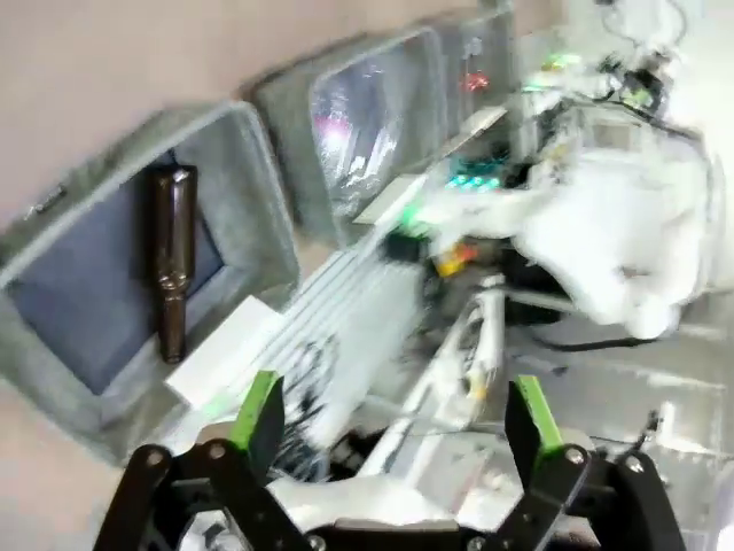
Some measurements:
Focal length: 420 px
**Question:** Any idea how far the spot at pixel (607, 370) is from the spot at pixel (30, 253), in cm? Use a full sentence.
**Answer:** The distance of the spot at pixel (607, 370) from the spot at pixel (30, 253) is about 352.3 cm.

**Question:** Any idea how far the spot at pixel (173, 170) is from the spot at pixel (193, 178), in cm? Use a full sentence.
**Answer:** The distance of the spot at pixel (173, 170) from the spot at pixel (193, 178) is about 2.0 cm.

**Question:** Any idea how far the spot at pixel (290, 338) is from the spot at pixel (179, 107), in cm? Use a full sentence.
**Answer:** The distance of the spot at pixel (290, 338) from the spot at pixel (179, 107) is about 50.9 cm.

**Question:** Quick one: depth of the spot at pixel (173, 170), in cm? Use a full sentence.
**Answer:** The camera is separated from the spot at pixel (173, 170) by 33.3 cm.

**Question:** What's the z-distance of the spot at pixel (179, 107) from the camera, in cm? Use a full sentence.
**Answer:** The range from the camera to the spot at pixel (179, 107) is 35.7 cm.

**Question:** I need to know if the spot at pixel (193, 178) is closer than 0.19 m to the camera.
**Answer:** Nope.

